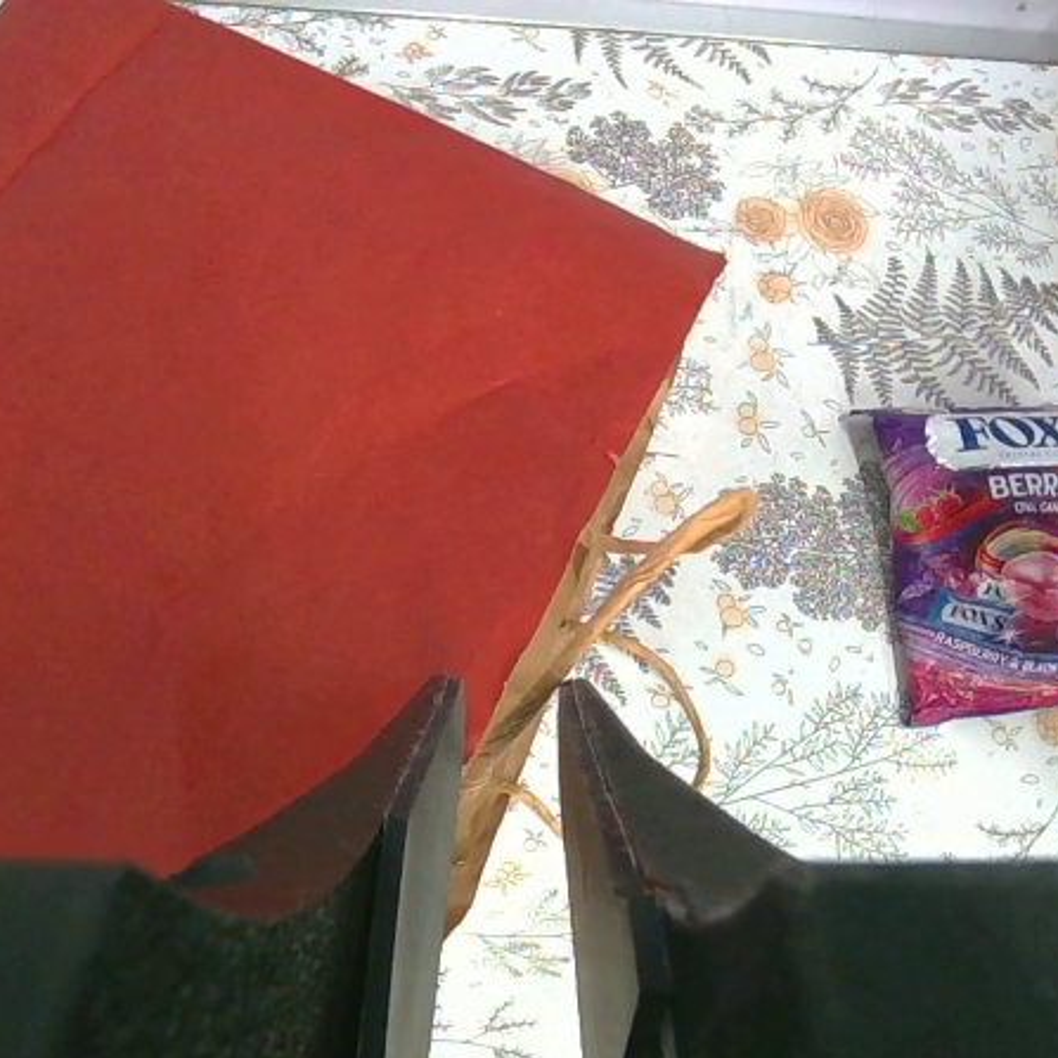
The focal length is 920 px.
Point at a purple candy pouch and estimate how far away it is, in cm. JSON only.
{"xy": [1004, 495], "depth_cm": 41.1}
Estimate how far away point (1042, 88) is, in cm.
53.9
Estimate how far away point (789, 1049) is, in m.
0.039
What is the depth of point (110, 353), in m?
0.250
